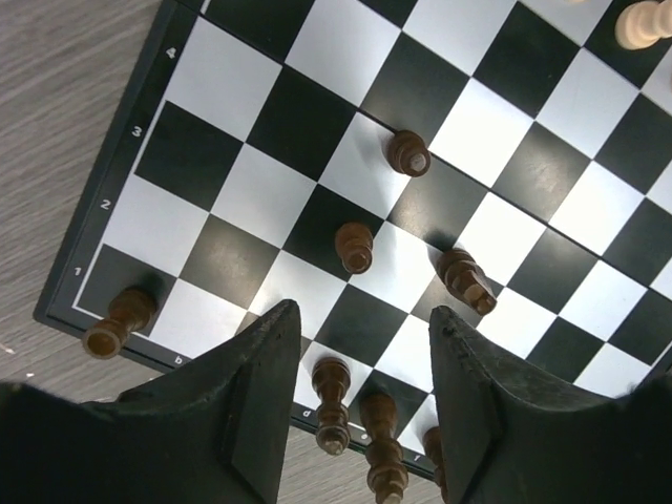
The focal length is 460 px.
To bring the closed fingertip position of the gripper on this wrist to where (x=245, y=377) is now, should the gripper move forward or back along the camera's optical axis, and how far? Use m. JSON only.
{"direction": "back", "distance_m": 0.064}

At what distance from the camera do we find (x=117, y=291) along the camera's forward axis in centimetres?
19.4

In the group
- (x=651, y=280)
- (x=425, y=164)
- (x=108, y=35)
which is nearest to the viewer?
(x=425, y=164)

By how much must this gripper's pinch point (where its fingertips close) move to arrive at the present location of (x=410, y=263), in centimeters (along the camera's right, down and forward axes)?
(2.3, -1.4, 4.4)

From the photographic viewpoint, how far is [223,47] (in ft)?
0.54

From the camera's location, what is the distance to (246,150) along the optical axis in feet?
0.58

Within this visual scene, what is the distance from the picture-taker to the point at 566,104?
17.3 centimetres

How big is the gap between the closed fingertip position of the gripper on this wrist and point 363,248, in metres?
0.03

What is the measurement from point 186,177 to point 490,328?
14.6cm

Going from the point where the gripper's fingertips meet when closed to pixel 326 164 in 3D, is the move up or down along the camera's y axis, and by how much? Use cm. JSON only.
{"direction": "up", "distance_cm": 5.3}

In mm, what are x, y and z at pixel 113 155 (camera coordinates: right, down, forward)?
(-83, -36, 177)

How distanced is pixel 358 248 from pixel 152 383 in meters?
0.10

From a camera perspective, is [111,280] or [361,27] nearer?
[361,27]

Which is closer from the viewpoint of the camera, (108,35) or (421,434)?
(108,35)

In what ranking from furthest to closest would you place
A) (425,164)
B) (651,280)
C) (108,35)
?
(651,280) > (108,35) > (425,164)

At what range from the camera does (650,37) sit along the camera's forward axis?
0.15m

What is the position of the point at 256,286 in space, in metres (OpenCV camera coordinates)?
(-0.033, 0.014, 0.195)

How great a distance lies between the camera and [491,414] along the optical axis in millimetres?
70

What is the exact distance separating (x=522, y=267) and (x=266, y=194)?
114mm

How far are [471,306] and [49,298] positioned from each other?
0.17 meters

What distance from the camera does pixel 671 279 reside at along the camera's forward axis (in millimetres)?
199

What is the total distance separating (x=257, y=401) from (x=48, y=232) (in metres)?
0.16

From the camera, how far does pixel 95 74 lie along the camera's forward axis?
183 millimetres

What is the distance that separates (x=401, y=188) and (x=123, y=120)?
108 millimetres

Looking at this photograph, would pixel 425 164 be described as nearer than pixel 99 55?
Yes

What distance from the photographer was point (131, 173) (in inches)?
7.07

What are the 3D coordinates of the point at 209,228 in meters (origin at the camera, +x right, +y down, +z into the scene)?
(-0.050, -0.009, 0.187)
